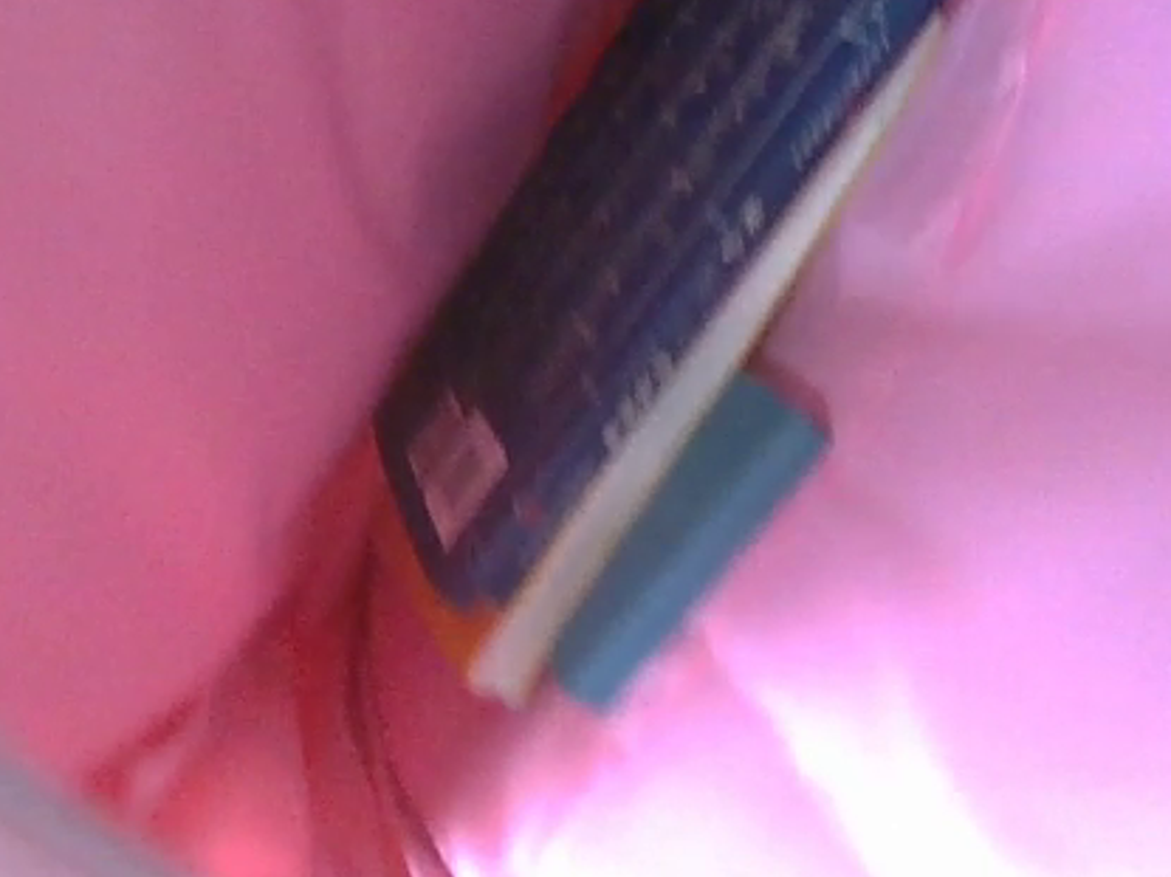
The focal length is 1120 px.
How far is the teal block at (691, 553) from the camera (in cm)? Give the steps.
True span ≈ 2.6 cm
Edge pixels: (639, 516), (722, 575)
Apparent span = sqrt((722 - 639)^2 + (575 - 516)^2) = 102 px
Distance from the camera = focal length * true span / apparent span = 1120 * 2.6 / 102 = 28.5 cm
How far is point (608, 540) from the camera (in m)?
0.281
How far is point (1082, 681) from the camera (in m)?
0.200
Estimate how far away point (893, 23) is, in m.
0.251
